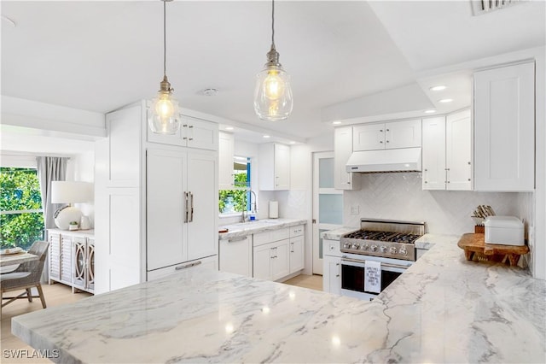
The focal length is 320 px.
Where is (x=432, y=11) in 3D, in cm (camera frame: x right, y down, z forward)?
(73, -78, 149)

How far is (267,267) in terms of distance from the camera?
466 centimetres

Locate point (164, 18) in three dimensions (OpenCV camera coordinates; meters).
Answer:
(-0.62, -0.93, 1.84)

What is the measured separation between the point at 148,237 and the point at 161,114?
1680 mm

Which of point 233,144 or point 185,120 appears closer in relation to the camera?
point 185,120

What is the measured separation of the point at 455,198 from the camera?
11.9ft

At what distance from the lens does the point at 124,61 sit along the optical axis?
2375 millimetres

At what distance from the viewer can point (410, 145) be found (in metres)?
3.63

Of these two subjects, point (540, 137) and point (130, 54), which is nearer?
point (540, 137)

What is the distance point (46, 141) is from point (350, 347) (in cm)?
486

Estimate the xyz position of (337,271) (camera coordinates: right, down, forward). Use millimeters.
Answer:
(749, 1037, 3771)

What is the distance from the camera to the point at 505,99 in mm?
1952

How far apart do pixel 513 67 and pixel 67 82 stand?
3115mm

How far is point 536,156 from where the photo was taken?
6.08ft

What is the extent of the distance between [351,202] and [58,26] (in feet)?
11.6

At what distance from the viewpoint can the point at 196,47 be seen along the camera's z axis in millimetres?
2287

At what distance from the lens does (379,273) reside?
11.1ft

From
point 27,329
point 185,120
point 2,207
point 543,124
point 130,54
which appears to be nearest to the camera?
point 27,329

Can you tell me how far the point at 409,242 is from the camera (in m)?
3.38

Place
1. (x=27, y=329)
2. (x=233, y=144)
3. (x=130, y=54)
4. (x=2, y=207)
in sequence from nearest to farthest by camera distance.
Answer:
(x=27, y=329) < (x=130, y=54) < (x=233, y=144) < (x=2, y=207)

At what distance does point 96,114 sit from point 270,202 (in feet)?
10.3

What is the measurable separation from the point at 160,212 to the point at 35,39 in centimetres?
168
